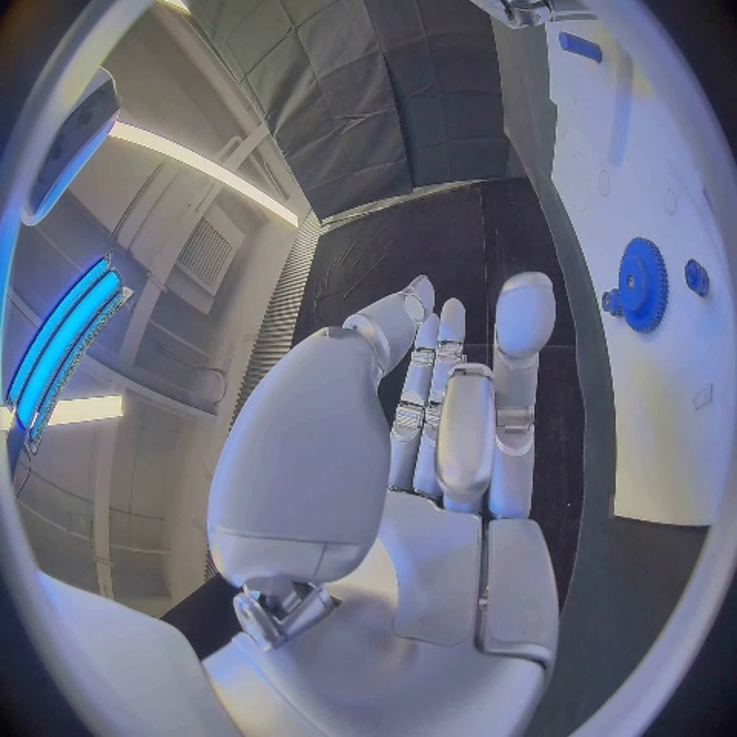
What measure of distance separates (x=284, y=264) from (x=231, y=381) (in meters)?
0.928

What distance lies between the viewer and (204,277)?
1.402 metres

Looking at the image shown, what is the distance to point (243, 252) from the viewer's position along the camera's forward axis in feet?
5.500

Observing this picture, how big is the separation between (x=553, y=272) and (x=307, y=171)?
1.354 meters

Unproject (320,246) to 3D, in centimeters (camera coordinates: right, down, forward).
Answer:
(-39.0, -73.9, 142.0)

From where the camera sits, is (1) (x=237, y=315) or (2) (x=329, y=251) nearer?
(2) (x=329, y=251)

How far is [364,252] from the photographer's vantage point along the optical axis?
3.851 feet

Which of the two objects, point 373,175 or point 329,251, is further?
point 329,251

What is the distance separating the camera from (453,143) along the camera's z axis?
2.748 ft

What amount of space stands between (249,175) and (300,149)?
47.05 inches

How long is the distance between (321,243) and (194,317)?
1.201 metres

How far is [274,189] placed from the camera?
186.5 centimetres

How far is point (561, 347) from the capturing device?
1.979 feet

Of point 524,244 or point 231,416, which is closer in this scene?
point 524,244

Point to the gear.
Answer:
[639,283]

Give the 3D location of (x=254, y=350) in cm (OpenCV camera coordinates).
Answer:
(-93.4, -12.6, 149.0)

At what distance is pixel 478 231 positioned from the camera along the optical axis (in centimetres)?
88.3

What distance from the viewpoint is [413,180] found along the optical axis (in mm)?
1077
